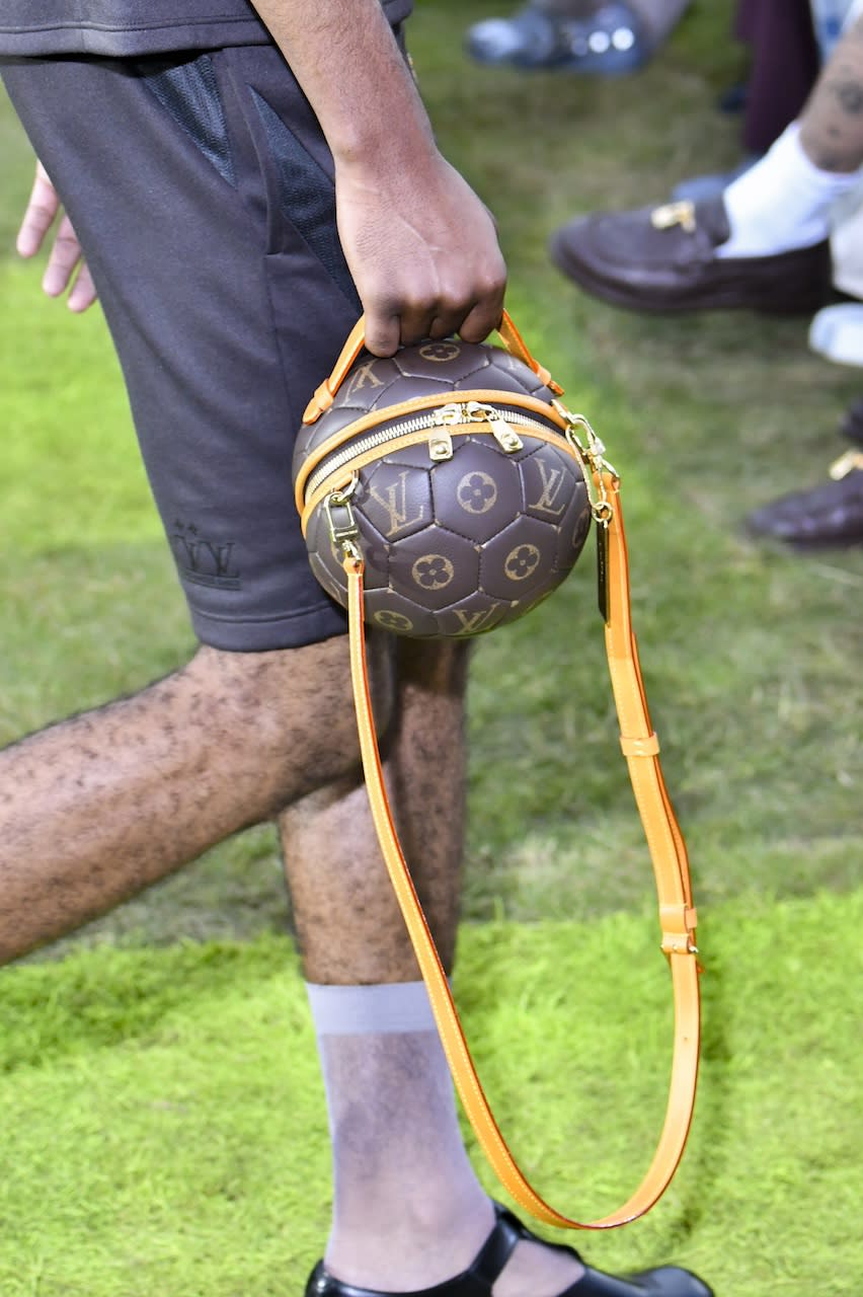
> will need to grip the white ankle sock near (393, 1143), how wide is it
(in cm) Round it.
8 centimetres
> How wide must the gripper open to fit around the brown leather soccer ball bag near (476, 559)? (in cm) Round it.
My estimate is 15 centimetres.
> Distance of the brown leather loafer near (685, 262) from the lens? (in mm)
It's 2607 millimetres away.
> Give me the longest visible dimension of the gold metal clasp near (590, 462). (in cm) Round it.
Somewhere around 7 centimetres.
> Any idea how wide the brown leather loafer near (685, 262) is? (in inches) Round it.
5 inches wide.
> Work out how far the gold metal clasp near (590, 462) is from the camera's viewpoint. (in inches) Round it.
It's 52 inches away.
